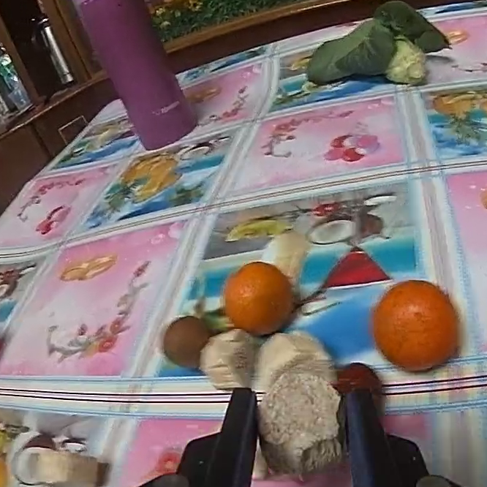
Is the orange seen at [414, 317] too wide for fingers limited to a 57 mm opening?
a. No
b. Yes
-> a
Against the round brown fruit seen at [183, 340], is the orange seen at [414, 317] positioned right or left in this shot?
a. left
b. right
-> b
